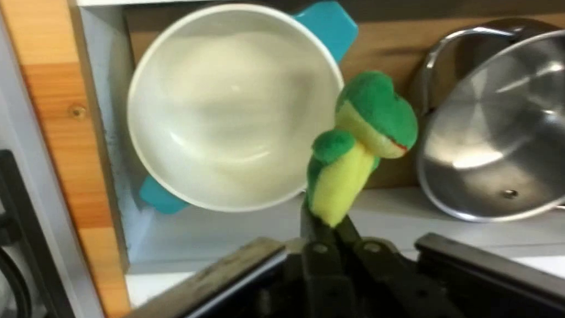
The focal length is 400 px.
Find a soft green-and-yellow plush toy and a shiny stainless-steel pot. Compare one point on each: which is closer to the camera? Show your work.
Soft green-and-yellow plush toy: at (339, 172), depth ≈ 14.1 cm
Shiny stainless-steel pot: at (515, 154), depth ≈ 28.2 cm
Compare the depths: 14.1 < 28.2
Closer to the camera: soft green-and-yellow plush toy
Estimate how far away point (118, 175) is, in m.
0.24
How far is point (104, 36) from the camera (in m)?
0.23
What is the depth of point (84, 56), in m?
0.20
